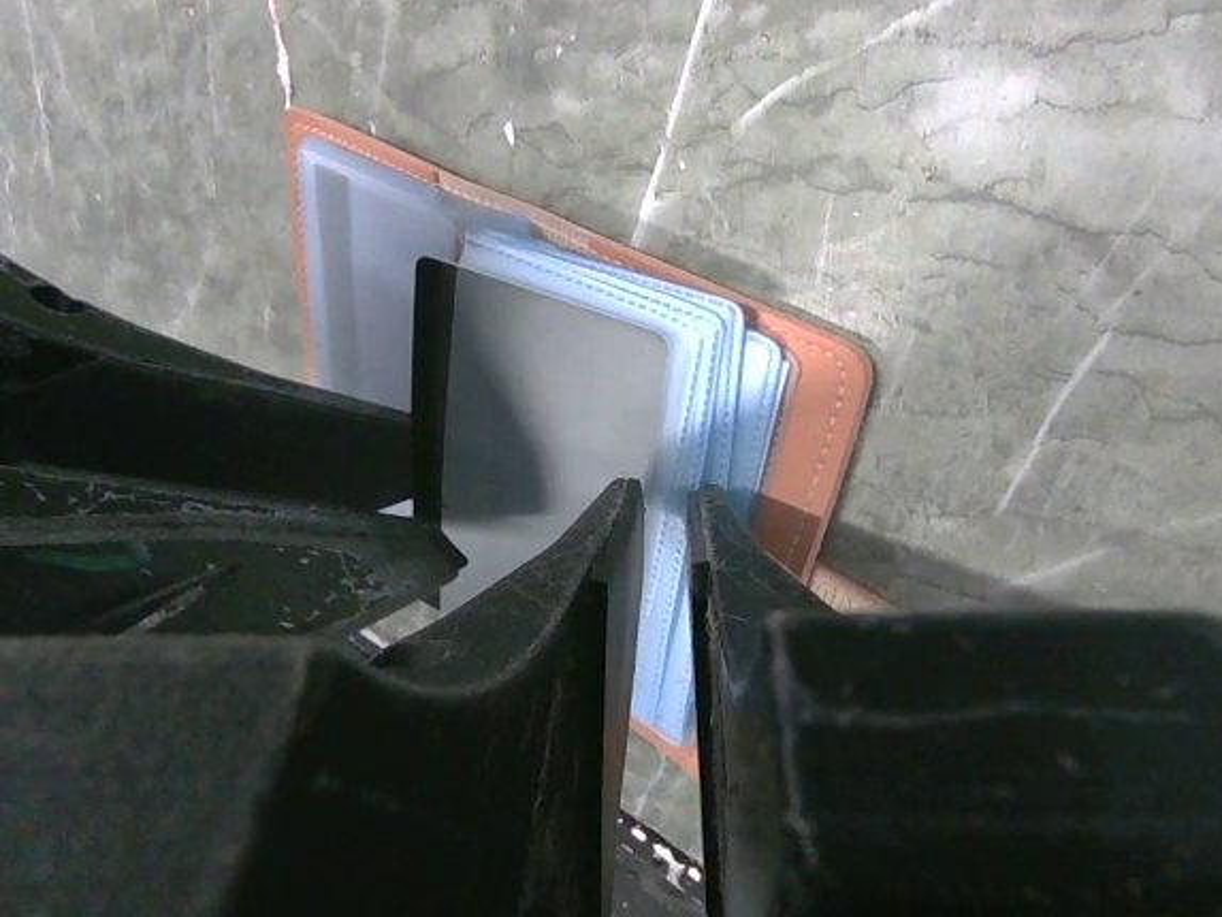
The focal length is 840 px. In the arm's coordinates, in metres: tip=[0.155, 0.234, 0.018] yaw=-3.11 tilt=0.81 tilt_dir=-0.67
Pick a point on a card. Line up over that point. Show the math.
Card: at (555, 416)
Where the gripper would land: (681, 493)
Error right in the picture ~ -0.027 m
Error up in the picture ~ 0.009 m
Picture right, in the arm's axes = (cos(yaw), sin(yaw)) = (cos(-3.11), sin(-3.11)) = (-1.000, -0.032)
Picture up, in the arm's axes = (-sin(yaw), cos(yaw)) = (0.032, -1.000)
Move = error right * picture right + error up * picture up = -0.027 * (-1.000, -0.032) + 0.009 * (0.032, -1.000) = (0.027, -0.008) m
New position = tip + move = (0.155, 0.234) + (0.027, -0.008) = (0.182, 0.226) m
Length of the move = sqrt(0.027**2 + (-0.008)**2) = 0.028 m
Lined up before the move (within 0.02 m)? 0.028 >= 0.02, so no
